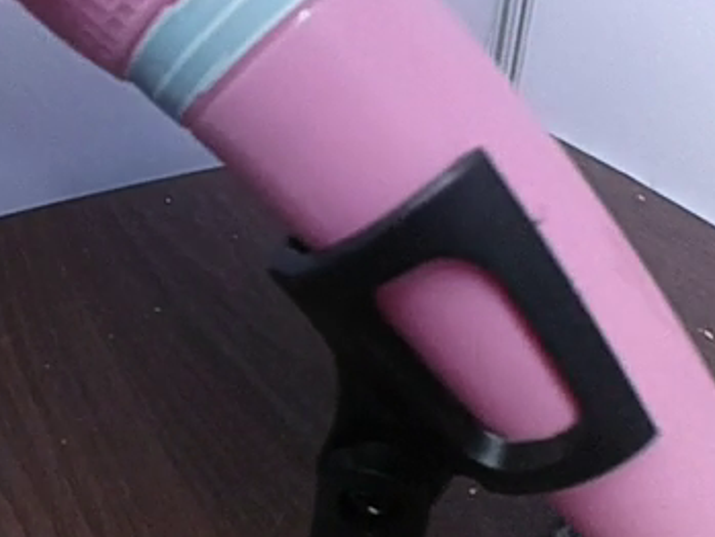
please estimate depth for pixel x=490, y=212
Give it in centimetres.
around 7.4 centimetres
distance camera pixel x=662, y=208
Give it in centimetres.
around 60.9 centimetres
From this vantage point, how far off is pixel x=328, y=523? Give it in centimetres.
around 12.0 centimetres
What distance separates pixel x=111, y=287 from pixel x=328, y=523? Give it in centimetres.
around 33.4 centimetres
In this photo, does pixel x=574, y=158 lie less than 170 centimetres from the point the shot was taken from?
yep
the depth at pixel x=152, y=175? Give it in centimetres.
around 60.8 centimetres
